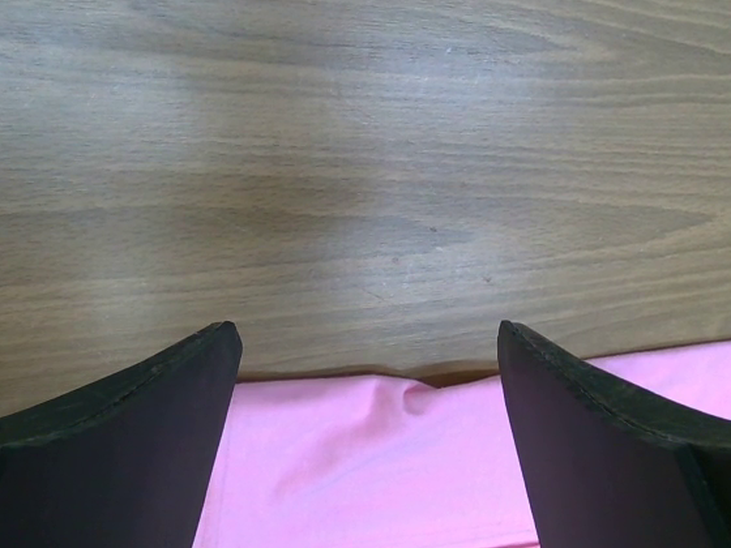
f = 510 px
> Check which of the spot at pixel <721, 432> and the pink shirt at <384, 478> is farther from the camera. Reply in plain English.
Of the spot at pixel <721, 432> and the pink shirt at <384, 478>, the one with the larger depth is the pink shirt at <384, 478>.
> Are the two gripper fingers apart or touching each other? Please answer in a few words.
They are apart.
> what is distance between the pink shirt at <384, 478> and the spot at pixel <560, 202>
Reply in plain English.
The estimated distance from the spot at pixel <560, 202> to the pink shirt at <384, 478> is 15.7 centimeters.
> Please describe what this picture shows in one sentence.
The picture shows a pink piece of fabric lying on a brownish wood-grain surface, with two dark gripper fingers extending into view from the lower corners.
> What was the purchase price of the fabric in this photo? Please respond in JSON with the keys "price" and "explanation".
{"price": null, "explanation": "The purchase price of the fabric cannot be determined from the photo."}
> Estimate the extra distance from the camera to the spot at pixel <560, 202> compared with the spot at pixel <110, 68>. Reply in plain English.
The front-to-back separation from the spot at pixel <110, 68> back to the spot at pixel <560, 202> is 5.5 centimeters.
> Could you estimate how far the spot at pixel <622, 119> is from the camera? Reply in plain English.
The depth at the spot at pixel <622, 119> is 22.0 centimeters.
